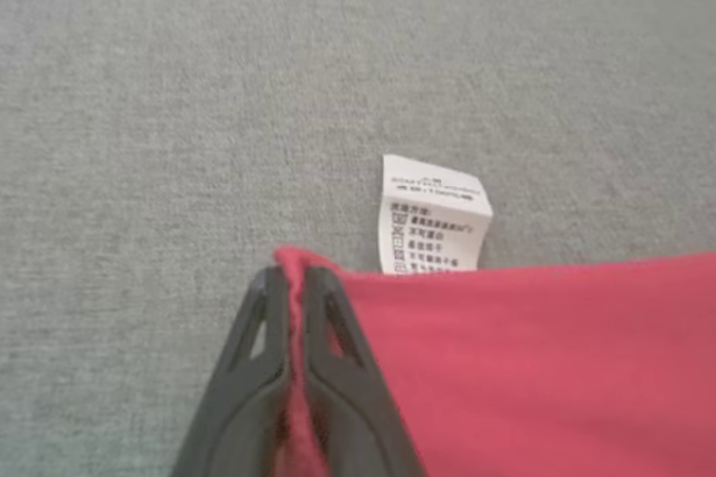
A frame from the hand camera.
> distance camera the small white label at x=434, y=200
Approximately 14.3 centimeters
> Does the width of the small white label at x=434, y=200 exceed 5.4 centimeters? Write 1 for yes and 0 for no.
0
